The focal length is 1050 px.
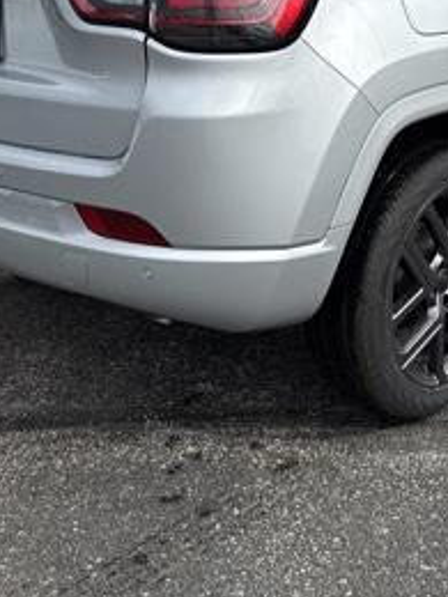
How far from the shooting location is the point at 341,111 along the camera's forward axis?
95.2 inches

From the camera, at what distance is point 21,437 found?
124 inches

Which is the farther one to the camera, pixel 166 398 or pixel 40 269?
pixel 166 398

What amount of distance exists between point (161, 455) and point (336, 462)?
481 mm

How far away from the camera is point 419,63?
2562mm

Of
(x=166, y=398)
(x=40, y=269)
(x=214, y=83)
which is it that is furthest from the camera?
(x=166, y=398)

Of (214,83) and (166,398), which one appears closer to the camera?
(214,83)

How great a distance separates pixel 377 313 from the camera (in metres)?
2.76

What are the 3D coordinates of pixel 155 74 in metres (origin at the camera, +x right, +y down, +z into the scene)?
(-0.16, -0.50, 2.32)

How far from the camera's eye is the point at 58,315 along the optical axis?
12.7ft

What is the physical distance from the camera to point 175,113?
231 centimetres

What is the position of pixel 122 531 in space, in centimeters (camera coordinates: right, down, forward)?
(-24, 56, 271)

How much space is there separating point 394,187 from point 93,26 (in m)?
0.90

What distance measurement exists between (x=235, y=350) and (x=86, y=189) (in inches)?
46.7

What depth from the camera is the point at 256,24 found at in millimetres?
2269

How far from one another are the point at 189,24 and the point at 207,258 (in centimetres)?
54

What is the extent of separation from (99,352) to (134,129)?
1346 mm

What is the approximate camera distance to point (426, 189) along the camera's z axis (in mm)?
2758

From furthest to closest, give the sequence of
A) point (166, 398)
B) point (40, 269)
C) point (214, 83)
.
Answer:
point (166, 398)
point (40, 269)
point (214, 83)

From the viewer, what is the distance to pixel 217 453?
301cm

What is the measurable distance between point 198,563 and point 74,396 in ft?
3.01

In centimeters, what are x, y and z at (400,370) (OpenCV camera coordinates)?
(49, 20, 291)
